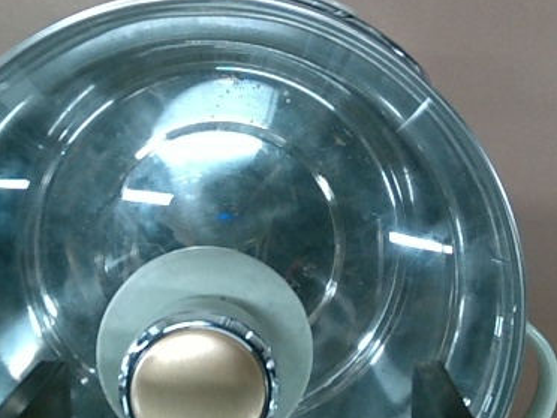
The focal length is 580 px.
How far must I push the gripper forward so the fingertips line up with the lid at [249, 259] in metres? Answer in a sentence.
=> In the pointing direction, the distance still to close between the jaws and the lid is 0.026 m.
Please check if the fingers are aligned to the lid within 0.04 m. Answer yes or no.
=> Yes
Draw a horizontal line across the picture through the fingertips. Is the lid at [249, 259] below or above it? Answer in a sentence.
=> In the picture, the lid at [249, 259] is above the fingertips.
